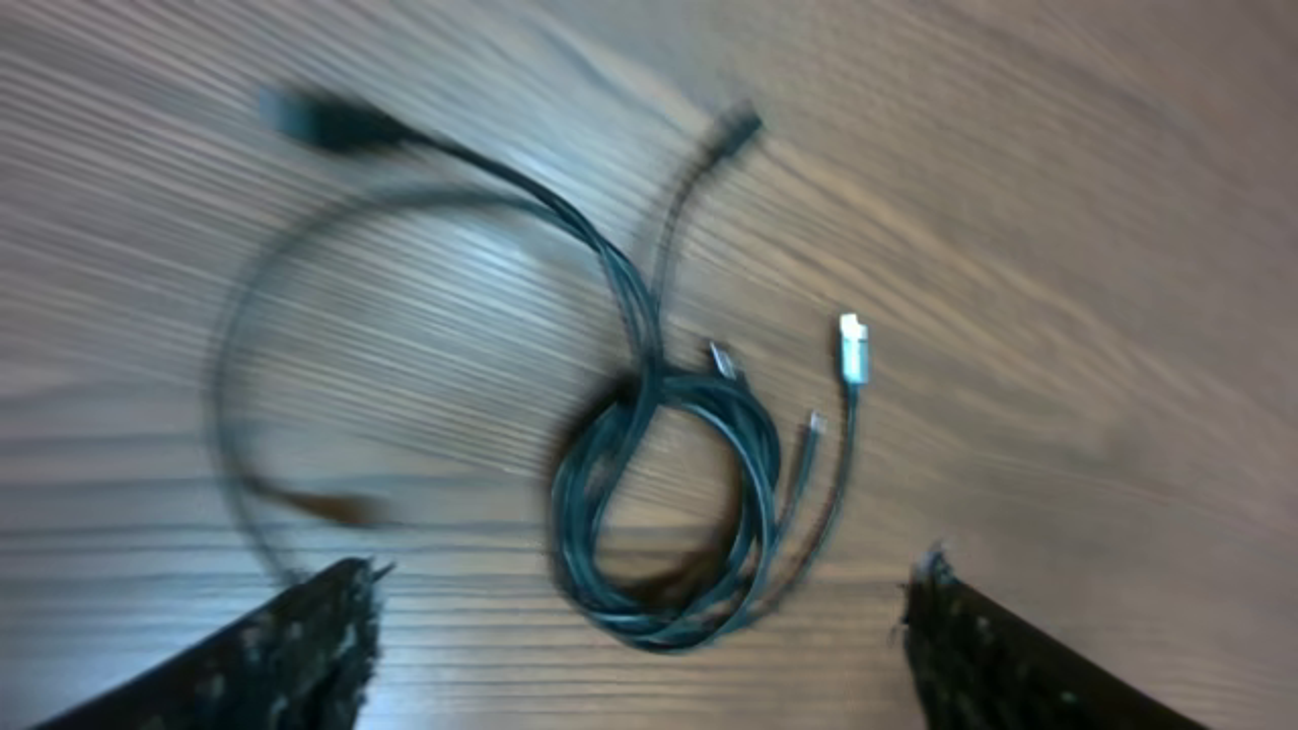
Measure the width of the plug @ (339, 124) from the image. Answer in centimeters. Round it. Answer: Approximately 2 cm.
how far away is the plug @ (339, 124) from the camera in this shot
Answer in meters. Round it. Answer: Approximately 0.21 m.
